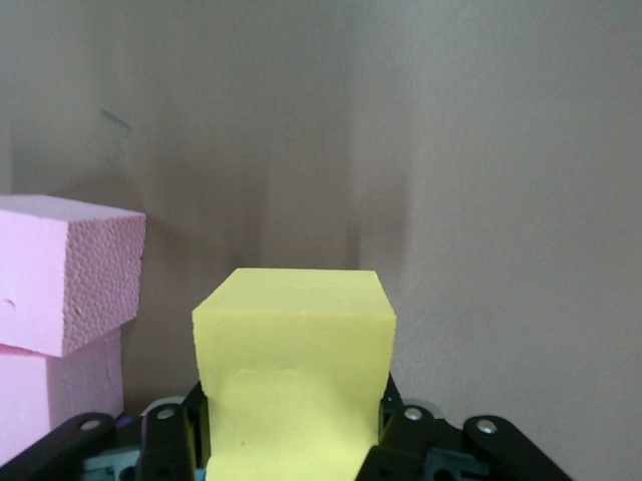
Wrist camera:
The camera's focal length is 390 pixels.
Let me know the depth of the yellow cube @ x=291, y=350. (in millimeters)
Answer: Depth: 122 millimetres.
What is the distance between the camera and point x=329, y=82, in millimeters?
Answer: That's 200 millimetres.
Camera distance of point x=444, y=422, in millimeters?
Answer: Looks like 119 millimetres.
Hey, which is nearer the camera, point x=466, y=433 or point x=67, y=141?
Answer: The closer one is point x=466, y=433.
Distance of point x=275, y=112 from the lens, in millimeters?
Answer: Estimated at 204 millimetres.
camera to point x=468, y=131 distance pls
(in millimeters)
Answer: That's 198 millimetres.
